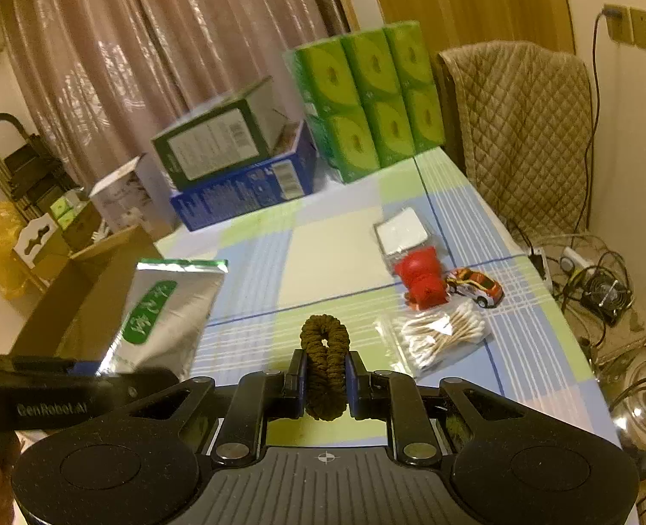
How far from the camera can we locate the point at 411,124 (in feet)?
1.804

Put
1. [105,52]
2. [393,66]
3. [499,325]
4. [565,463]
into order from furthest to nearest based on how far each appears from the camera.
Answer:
[105,52] > [393,66] > [499,325] > [565,463]

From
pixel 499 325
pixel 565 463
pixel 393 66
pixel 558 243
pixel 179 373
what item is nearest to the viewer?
pixel 565 463

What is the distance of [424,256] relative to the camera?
1.058ft

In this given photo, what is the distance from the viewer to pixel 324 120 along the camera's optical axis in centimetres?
50.0

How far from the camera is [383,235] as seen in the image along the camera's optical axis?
38.5 centimetres

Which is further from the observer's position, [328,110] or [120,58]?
[120,58]

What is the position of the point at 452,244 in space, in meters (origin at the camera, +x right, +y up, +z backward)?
(0.161, 0.024, -0.378)

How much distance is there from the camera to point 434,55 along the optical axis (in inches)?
21.42

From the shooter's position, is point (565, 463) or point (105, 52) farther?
point (105, 52)

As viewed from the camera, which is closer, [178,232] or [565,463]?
[565,463]

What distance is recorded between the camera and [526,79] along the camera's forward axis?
0.519 metres

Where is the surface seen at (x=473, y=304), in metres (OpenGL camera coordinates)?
(0.140, -0.037, -0.271)

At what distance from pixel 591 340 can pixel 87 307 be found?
862 millimetres

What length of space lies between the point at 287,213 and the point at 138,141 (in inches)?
56.14

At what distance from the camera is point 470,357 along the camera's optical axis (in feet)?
0.853

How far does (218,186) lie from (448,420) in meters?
0.577

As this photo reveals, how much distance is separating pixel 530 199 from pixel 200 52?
148.3cm

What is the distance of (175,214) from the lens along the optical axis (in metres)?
0.683

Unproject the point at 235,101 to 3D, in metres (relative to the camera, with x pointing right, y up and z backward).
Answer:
(-0.143, 0.266, -0.467)

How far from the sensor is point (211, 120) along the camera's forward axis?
19.08 inches

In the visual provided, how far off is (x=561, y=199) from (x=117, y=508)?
0.939 meters

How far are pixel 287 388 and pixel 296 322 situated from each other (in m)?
0.274
